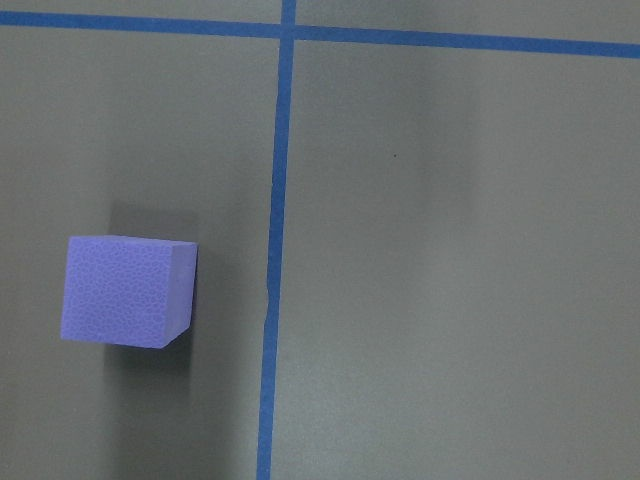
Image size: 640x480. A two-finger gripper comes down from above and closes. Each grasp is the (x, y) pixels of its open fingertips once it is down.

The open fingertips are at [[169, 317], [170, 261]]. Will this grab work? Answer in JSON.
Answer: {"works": false, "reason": "too_narrow"}

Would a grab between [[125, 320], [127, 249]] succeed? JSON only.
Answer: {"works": false, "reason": "too_narrow"}

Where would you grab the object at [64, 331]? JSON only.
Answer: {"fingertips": [[121, 345], [140, 226]]}

